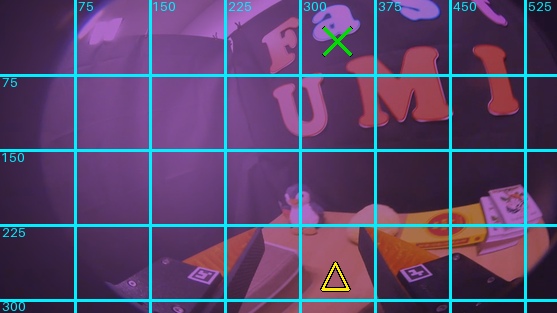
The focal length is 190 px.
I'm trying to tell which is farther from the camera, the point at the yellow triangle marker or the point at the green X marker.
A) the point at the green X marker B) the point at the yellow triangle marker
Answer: A
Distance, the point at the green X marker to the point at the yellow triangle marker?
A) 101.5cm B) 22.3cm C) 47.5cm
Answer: A
